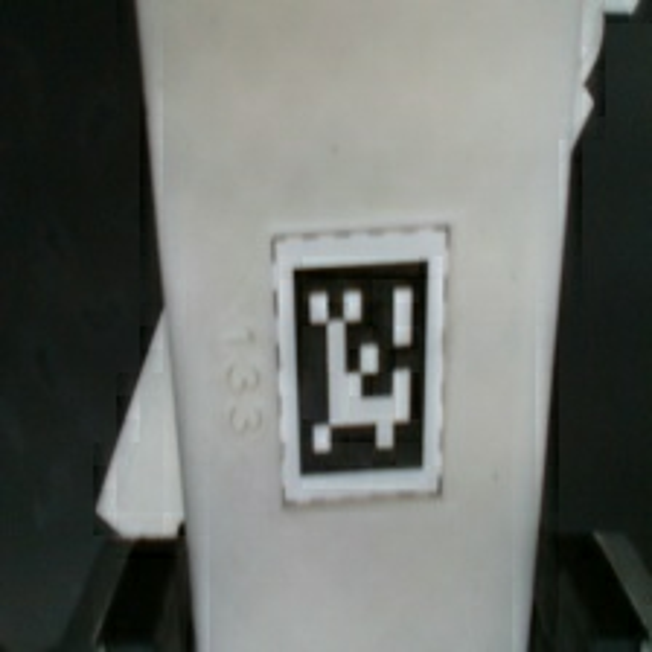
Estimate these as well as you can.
From the lens, the spot at (48,353) is about 9 inches away.
From the lens, the spot at (71,586) is about 11 inches away.
From the lens, the spot at (10,141) is about 9 inches away.
From the lens, the spot at (138,359) is about 10 inches away.
